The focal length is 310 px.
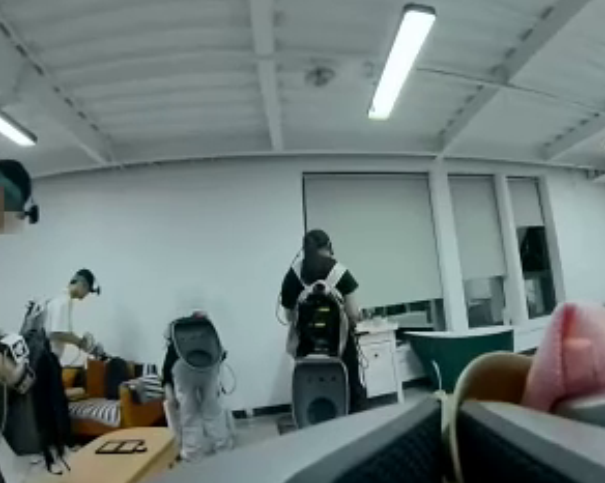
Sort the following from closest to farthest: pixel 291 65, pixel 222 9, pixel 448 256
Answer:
pixel 222 9 < pixel 291 65 < pixel 448 256

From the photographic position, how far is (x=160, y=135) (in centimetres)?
342.2

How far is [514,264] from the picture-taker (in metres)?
3.422

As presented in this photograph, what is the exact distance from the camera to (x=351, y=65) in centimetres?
207.6

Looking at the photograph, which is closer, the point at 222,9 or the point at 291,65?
the point at 222,9

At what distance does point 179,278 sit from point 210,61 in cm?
209.1

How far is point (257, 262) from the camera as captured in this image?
11.494 feet

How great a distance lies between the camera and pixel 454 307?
333.8 cm

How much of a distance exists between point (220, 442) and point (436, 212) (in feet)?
10.728

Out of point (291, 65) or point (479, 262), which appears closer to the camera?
point (291, 65)

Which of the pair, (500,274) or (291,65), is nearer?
(291,65)

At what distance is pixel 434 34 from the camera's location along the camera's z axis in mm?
1899

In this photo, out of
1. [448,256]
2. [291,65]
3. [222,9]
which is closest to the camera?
[222,9]

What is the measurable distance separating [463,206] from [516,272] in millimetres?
1180

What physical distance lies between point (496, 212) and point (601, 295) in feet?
7.319

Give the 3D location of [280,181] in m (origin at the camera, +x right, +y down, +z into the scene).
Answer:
(-0.258, -0.674, 3.698)

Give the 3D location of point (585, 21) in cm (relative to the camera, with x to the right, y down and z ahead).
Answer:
(183.1, -170.3, 135.2)

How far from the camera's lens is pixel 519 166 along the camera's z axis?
12.034 feet

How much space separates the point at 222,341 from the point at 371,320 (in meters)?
1.555

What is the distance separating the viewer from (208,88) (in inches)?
105.54

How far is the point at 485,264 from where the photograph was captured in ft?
11.627

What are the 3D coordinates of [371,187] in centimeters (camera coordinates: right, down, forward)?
(80.7, -66.1, 374.3)

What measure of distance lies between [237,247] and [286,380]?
145.9cm
